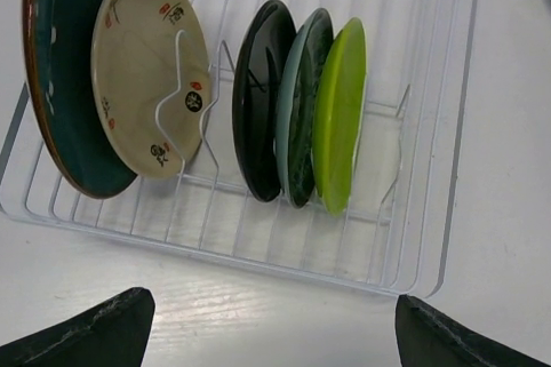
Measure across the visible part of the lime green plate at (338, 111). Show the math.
Physical span ≈ 12.9 cm
Edge pixels: (327, 210), (349, 22)
Span in the image = √((349 - 327)² + (210 - 22)²) = 189 px
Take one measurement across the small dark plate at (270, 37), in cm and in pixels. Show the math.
Physical span ≈ 13.3 cm
Edge pixels: (251, 192), (270, 0)
Span in the image = √((270 - 251)² + (192 - 0)²) = 193 px
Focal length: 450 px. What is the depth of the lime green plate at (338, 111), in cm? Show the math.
Distance = focal length · physical span / span in the image = 450 · 12.9 / 189 = 30.7 cm
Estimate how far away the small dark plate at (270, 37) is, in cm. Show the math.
Distance = focal length · physical span / span in the image = 450 · 13.3 / 193 = 31.0 cm
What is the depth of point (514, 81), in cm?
46.7
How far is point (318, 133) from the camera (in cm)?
29.5
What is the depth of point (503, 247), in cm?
43.5
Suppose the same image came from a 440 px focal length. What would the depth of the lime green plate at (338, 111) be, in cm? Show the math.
Distance = focal length · physical span / span in the image = 440 · 12.9 / 189 = 30.0 cm
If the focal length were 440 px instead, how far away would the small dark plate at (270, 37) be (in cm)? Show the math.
Distance = focal length · physical span / span in the image = 440 · 13.3 / 193 = 30.3 cm
